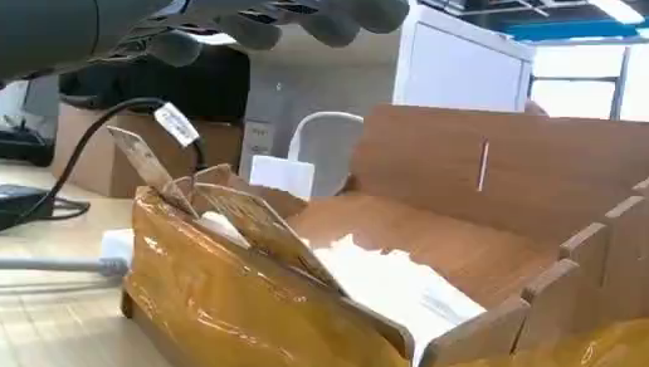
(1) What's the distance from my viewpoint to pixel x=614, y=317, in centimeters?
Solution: 18.7 cm
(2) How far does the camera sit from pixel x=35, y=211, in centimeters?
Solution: 45.9 cm
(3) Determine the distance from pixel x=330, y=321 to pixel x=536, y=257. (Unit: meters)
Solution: 0.138 m
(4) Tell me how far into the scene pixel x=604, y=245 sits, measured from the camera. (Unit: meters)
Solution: 0.175 m
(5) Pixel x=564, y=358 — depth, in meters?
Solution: 0.167 m
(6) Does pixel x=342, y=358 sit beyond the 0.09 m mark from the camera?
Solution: yes
